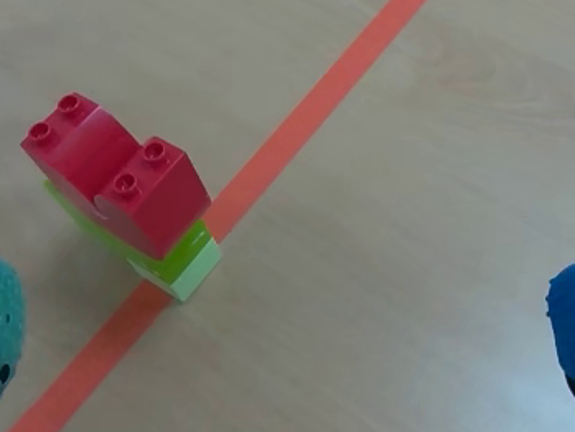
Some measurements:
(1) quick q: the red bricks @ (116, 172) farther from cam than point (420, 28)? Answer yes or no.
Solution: no
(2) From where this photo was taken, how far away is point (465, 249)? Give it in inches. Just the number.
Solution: 12.6
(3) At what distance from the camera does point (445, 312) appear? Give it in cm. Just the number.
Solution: 30.5
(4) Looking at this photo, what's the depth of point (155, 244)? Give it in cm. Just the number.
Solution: 27.0
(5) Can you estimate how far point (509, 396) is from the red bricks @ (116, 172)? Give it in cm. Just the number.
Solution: 19.7
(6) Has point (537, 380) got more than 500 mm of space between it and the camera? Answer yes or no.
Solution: no
